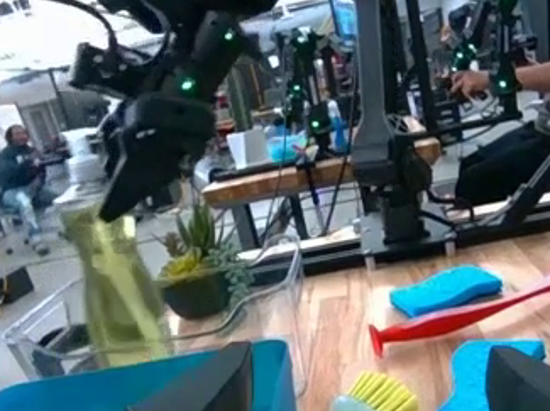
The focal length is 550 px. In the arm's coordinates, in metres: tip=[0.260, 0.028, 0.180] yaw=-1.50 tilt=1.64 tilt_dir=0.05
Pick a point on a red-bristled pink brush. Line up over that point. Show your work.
Red-bristled pink brush: at (452, 318)
Spot straight below the gripper: below the image
Gap right in the image ≈ 0.074 m
Gap up in the image ≈ 0.398 m
Image right, in the arm's axes = (cos(yaw), sin(yaw)) = (cos(-1.50), sin(-1.50)) = (0.071, -0.997)
Image up, in the arm's axes = (-sin(yaw), cos(yaw)) = (0.997, 0.071)
Move = gap right · image right + gap up · image up = 0.074 · (0.071, -0.997) + 0.398 · (0.997, 0.071) = (0.402, -0.046) m
New position = tip + move = (0.260, 0.028) + (0.402, -0.046) = (0.662, -0.018) m
Length of the move = √(0.402² + (-0.046)²) = 0.405 m
Lined up already (within 0.02 m)? 0.405 ≥ 0.02, so no
